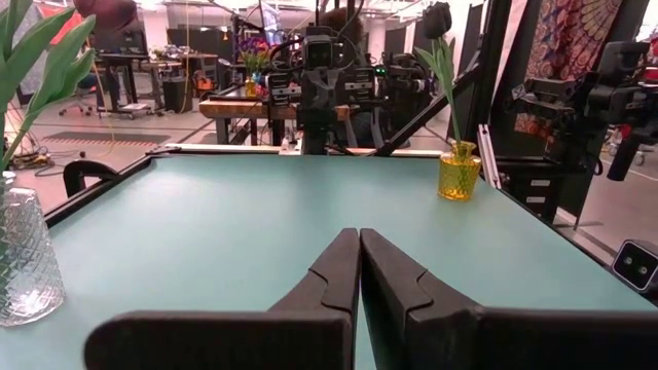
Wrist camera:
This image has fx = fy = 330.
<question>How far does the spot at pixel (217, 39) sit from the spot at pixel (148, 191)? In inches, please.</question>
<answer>194.4 in</answer>
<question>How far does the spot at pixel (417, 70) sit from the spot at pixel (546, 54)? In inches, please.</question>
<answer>68.1 in</answer>
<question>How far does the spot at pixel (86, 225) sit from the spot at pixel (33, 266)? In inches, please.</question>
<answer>7.4 in</answer>
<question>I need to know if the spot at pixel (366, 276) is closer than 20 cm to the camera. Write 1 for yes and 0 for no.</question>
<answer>1</answer>
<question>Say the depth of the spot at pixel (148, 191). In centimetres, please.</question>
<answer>58.4 cm</answer>
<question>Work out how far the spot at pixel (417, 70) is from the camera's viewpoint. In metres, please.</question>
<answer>1.716 m</answer>
